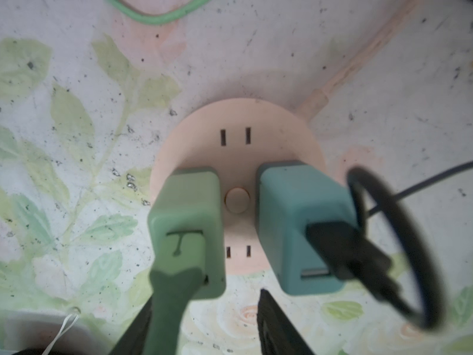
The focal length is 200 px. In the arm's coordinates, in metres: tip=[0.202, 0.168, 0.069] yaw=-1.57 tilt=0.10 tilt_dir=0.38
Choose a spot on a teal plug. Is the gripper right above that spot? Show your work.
Teal plug: pixel (297, 215)
Going straight down, the gripper lands at: (211, 226)
Offset right in the picture ≈ 0.029 m
Offset up in the picture ≈ 0.051 m
Picture right, in the arm's axes = (cos(yaw), sin(yaw)) = (cos(-1.57), sin(-1.57)) = (0.001, -1.000)
Picture up, in the arm's axes = (-sin(yaw), cos(yaw)) = (1.000, 0.001)
Move = offset right * picture right + offset up * picture up = 0.029 * (0.001, -1.000) + 0.051 * (1.000, 0.001) = (0.051, -0.029) m
Target = tip + move = (0.202, 0.168) + (0.051, -0.029) = (0.253, 0.139) m
Distance to move = sqrt(0.051^2 + (-0.029)^2) = 0.059 m
Lined up (within 0.02 m)? 0.059 >= 0.02, so no
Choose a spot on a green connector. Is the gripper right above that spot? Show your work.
Green connector: pixel (171, 292)
Going straight down, the gripper lands at: (211, 226)
Offset right in the picture ≈ -0.007 m
Offset up in the picture ≈ 0.043 m (measured parallel to the ground, though from here the point appears below the landing spot)
Picture right, in the arm's axes = (cos(yaw), sin(yaw)) = (cos(-1.57), sin(-1.57)) = (0.001, -1.000)
Picture up, in the arm's axes = (-sin(yaw), cos(yaw)) = (1.000, 0.001)
Move = offset right * picture right + offset up * picture up = -0.007 * (0.001, -1.000) + 0.043 * (1.000, 0.001) = (0.043, 0.007) m
Target = tip + move = (0.202, 0.168) + (0.043, 0.007) = (0.245, 0.175) m
Distance to move = sqrt(0.043^2 + 0.007^2) = 0.044 m
Lined up (within 0.02 m)? 0.044 >= 0.02, so no
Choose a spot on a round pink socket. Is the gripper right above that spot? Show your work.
Round pink socket: pixel (239, 147)
Going straight down, the gripper lands at: (211, 226)
Offset right in the picture ≈ 0.015 m
Offset up in the picture ≈ 0.062 m
Picture right, in the arm's axes = (cos(yaw), sin(yaw)) = (cos(-1.57), sin(-1.57)) = (0.001, -1.000)
Picture up, in the arm's axes = (-sin(yaw), cos(yaw)) = (1.000, 0.001)
Move = offset right * picture right + offset up * picture up = 0.015 * (0.001, -1.000) + 0.062 * (1.000, 0.001) = (0.062, -0.015) m
Target = tip + move = (0.202, 0.168) + (0.062, -0.015) = (0.264, 0.153) m
Distance to move = sqrt(0.062^2 + (-0.015)^2) = 0.064 m
Lined up (within 0.02 m)? 0.064 >= 0.02, so no
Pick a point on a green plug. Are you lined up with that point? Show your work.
Green plug: pixel (187, 221)
Going straight down, the gripper lands at: (211, 226)
Offset right in the picture ≈ -0.006 m
Offset up in the picture ≈ 0.048 m
Picture right, in the arm's axes = (cos(yaw), sin(yaw)) = (cos(-1.57), sin(-1.57)) = (0.001, -1.000)
Picture up, in the arm's axes = (-sin(yaw), cos(yaw)) = (1.000, 0.001)
Move = offset right * picture right + offset up * picture up = -0.006 * (0.001, -1.000) + 0.048 * (1.000, 0.001) = (0.048, 0.006) m
Target = tip + move = (0.202, 0.168) + (0.048, 0.006) = (0.250, 0.174) m
Distance to move = sqrt(0.048^2 + 0.006^2) = 0.048 m
Lined up (within 0.02 m)? 0.048 >= 0.02, so no
